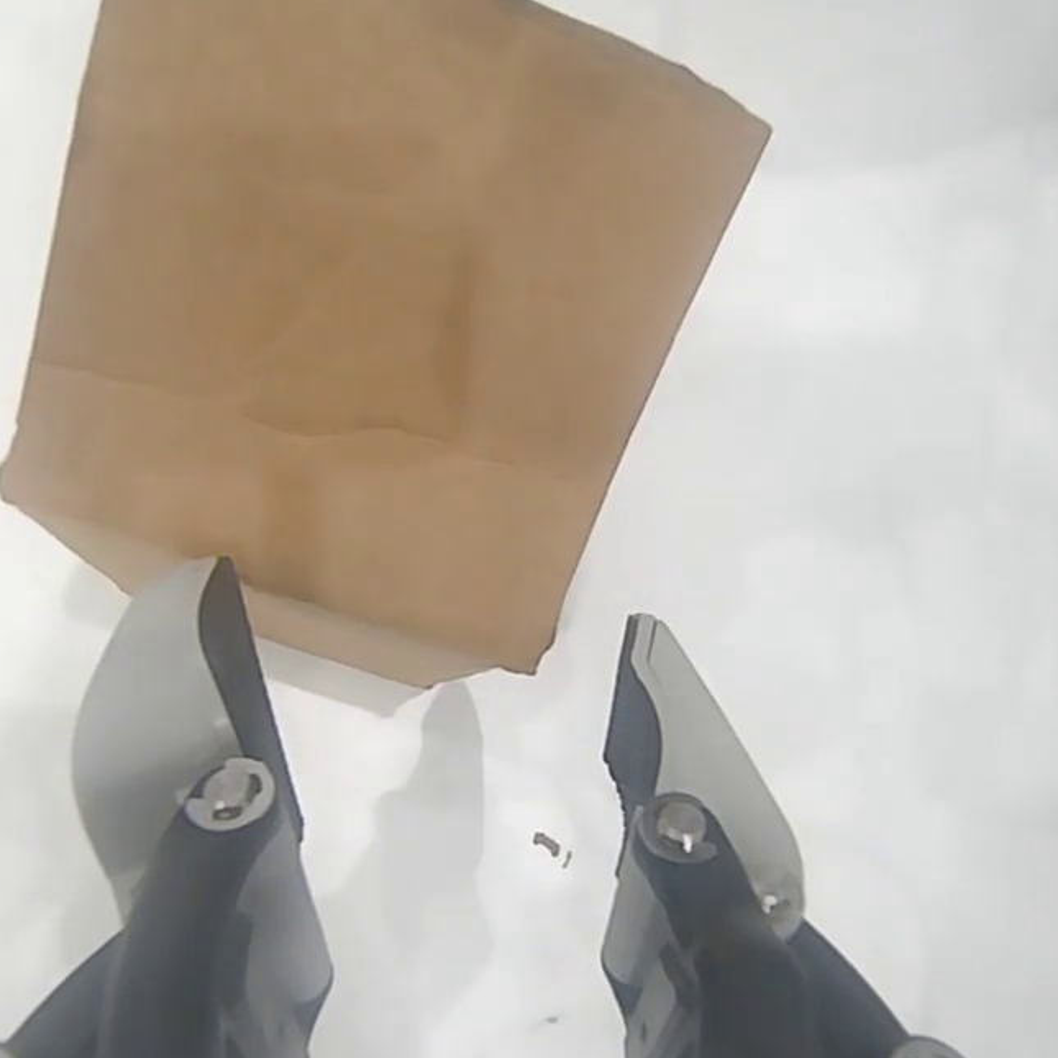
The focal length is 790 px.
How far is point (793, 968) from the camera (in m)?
0.076
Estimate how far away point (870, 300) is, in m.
0.251
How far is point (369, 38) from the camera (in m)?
0.097
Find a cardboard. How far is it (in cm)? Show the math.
Location: (386, 237)
Edges: (66, 171), (637, 417)
Apparent span = sqrt((637 - 66)^2 + (417 - 171)^2) = 622 px
True span ≈ 8.5 cm
Depth = focal length * true span / apparent span = 790 * 8.5 / 622 = 10.8 cm
